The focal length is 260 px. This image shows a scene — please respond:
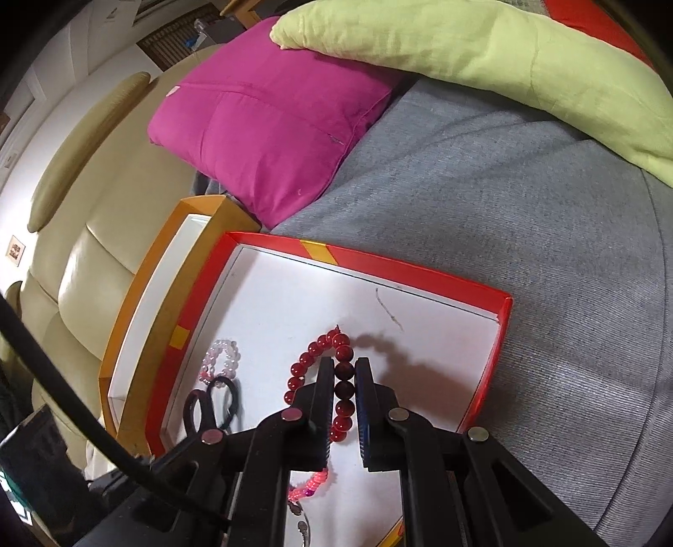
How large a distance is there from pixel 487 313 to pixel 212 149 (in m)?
0.322

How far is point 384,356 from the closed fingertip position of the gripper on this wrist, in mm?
25

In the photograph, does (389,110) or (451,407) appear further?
(389,110)

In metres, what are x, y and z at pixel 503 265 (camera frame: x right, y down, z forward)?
(0.097, -0.018, 0.131)

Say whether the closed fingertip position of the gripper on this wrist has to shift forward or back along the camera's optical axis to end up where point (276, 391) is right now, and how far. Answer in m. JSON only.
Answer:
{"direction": "forward", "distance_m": 0.035}

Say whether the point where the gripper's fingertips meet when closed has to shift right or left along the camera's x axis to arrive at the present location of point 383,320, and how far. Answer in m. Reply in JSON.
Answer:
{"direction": "right", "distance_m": 0.024}

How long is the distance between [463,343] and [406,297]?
43 mm

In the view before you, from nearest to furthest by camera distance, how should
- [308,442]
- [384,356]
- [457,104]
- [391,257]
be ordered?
[308,442], [384,356], [391,257], [457,104]

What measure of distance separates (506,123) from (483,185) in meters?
0.099

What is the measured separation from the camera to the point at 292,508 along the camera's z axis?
0.378 feet

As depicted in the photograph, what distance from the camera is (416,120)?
0.219 meters

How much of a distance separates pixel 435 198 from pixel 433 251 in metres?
0.050

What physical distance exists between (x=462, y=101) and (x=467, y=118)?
0.097ft

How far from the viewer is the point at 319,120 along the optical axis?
23.1cm

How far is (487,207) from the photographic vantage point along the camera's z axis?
0.152 meters

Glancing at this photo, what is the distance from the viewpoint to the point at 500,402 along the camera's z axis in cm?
10.3

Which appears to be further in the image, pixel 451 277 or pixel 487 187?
pixel 487 187

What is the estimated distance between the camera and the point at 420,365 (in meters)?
0.127

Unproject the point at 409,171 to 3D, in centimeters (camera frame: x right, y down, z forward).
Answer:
(5.9, -10.7, 19.8)

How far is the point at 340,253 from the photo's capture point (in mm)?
155

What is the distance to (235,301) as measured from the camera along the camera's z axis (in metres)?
0.232

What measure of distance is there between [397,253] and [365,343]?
64mm

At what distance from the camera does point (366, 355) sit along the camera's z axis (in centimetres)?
14.4

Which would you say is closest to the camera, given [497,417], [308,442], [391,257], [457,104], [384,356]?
[308,442]

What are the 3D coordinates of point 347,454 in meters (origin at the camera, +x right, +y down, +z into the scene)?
(0.004, 0.087, 0.122)

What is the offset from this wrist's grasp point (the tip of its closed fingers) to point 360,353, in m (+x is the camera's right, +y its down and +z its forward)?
(0.010, -0.003, 0.017)
